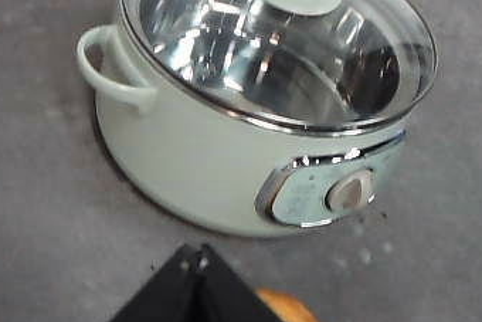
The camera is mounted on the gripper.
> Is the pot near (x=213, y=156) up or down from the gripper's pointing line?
The gripper should go down.
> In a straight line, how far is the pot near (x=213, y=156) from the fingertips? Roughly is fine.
Estimated at 29 centimeters.
